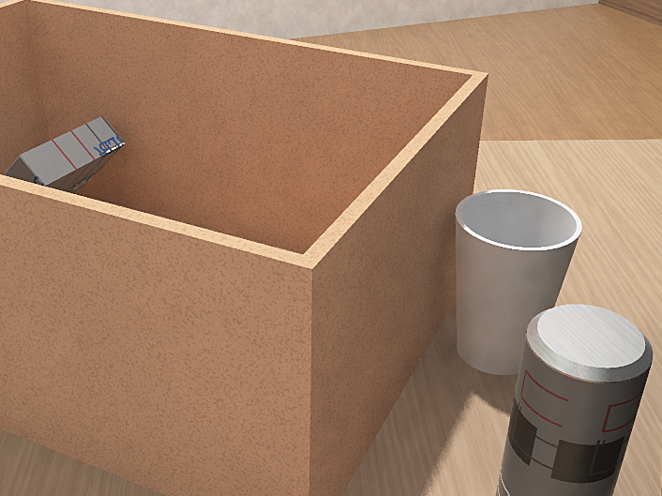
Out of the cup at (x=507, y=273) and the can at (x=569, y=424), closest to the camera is the can.
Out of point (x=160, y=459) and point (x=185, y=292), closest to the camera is point (x=185, y=292).
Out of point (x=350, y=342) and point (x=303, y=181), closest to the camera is point (x=350, y=342).
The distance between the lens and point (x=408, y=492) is 448 mm.
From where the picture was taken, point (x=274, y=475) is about 395 mm away.
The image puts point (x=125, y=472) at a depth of 448 mm.
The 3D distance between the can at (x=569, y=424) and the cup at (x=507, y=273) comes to 150 mm.
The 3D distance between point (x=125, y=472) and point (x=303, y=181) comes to 260 mm.
